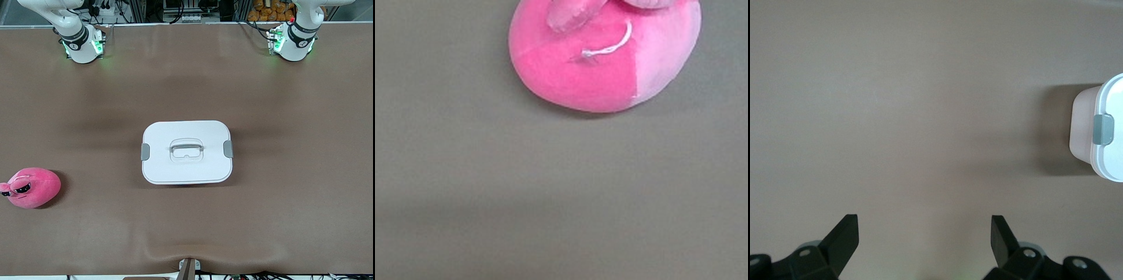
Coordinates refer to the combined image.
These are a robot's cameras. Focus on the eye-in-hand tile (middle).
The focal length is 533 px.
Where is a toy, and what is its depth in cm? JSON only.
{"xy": [607, 24], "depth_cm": 45.1}
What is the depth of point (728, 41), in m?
0.588
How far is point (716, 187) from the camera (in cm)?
61.9
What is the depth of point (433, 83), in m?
0.609
